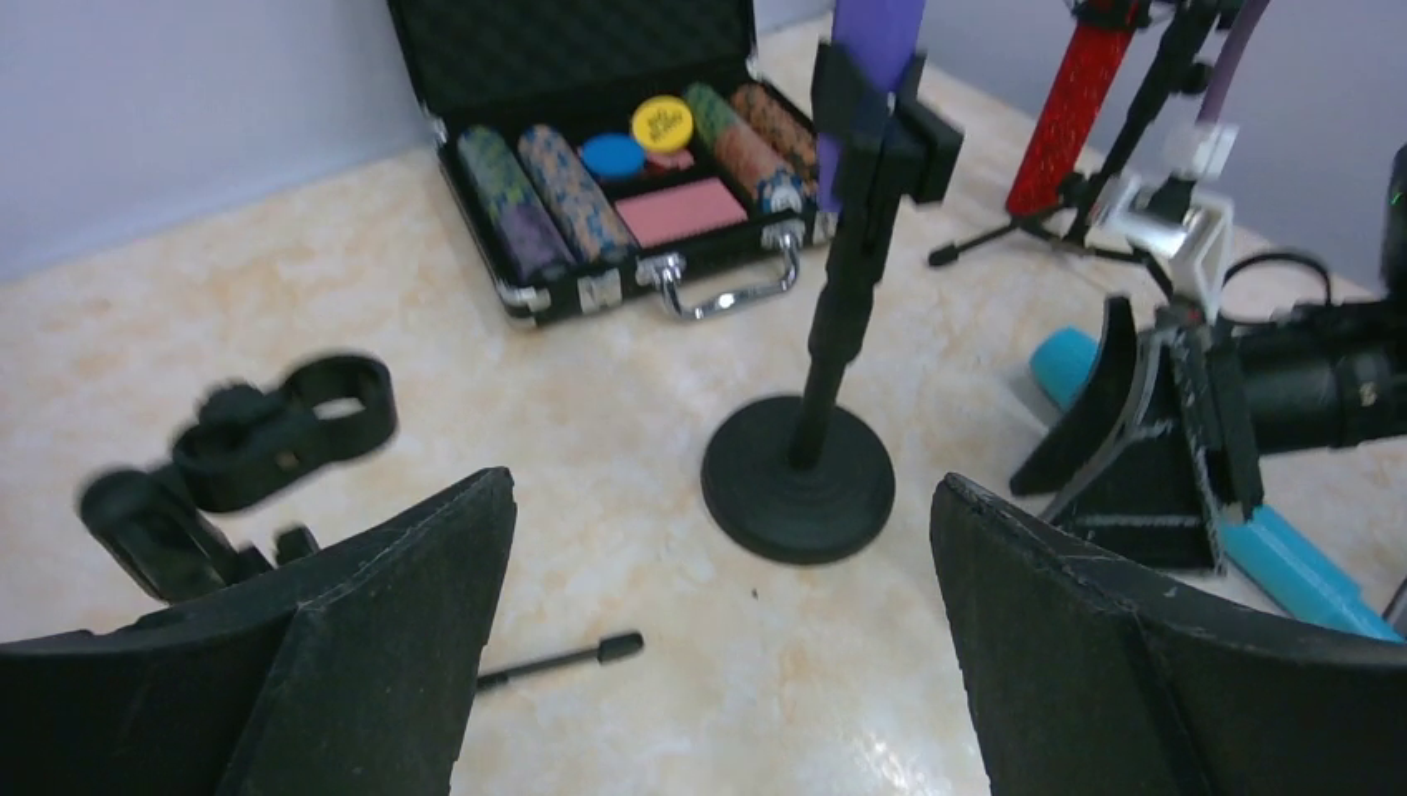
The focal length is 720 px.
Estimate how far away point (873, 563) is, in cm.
38.5
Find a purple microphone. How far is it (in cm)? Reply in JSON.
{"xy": [876, 33], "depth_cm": 25.9}
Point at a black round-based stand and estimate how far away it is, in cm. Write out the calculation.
Location: (803, 514)
Opposite edges: (704, 458), (891, 504)
Size in the image = √((891 − 704)² + (504 − 458)²) = 193 px
True size ≈ 10.7 cm
Depth = focal length × true size ÷ size in the image = 720 × 10.7 ÷ 193 = 39.9 cm
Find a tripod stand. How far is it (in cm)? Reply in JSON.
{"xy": [1180, 75], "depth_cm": 44.5}
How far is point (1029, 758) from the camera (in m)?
0.100
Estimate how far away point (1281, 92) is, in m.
0.601
